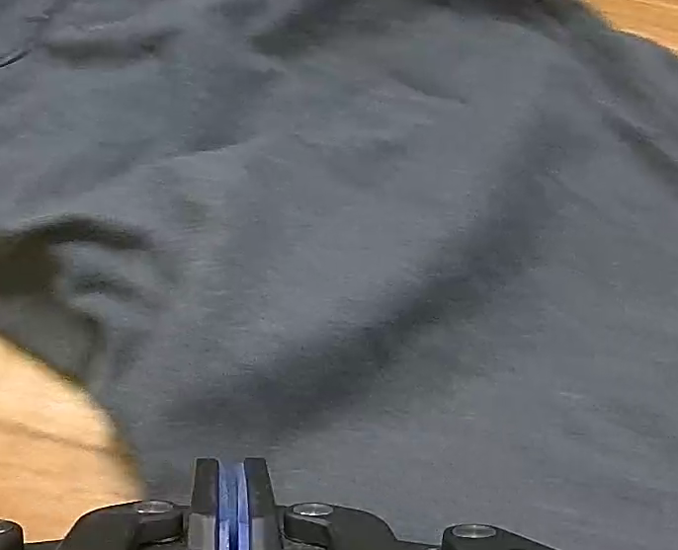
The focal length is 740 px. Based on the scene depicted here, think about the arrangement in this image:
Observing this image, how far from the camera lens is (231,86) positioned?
0.276 meters

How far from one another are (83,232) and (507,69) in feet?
0.578

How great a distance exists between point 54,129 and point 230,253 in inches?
3.53

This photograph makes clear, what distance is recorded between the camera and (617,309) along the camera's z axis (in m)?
0.230

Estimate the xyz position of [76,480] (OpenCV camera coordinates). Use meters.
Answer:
(-0.081, 0.065, 0.215)

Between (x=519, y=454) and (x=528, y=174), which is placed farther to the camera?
(x=528, y=174)

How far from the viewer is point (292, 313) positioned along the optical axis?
0.214 metres

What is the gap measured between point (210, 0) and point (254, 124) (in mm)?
73

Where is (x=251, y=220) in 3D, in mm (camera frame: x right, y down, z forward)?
(-28, -17, 234)

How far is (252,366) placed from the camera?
0.207 meters

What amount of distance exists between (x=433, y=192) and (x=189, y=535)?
0.560 feet

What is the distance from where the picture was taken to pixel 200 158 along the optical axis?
0.250 meters

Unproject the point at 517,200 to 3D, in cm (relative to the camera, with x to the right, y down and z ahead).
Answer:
(6.2, -2.5, 24.9)

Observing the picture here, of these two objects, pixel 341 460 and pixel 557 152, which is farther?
pixel 557 152

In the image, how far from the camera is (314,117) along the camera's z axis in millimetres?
271

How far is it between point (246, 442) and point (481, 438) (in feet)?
0.222

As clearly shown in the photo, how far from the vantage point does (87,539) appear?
0.279ft

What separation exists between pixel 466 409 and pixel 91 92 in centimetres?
18.1

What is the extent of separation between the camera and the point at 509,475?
19.9cm

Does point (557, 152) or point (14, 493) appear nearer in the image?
point (14, 493)

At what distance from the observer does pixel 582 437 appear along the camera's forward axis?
0.205 metres
